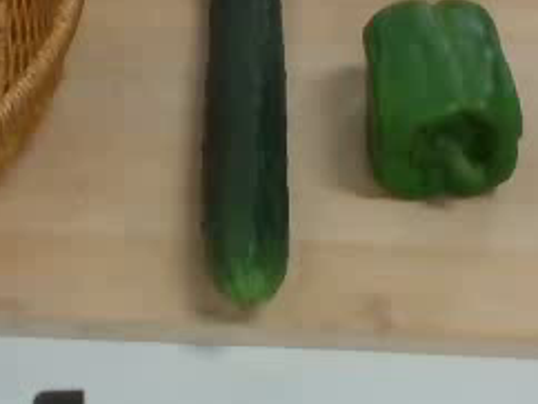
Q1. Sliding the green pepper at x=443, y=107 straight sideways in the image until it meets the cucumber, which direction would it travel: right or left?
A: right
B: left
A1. B

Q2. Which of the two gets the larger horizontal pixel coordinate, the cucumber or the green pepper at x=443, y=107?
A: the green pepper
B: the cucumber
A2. A

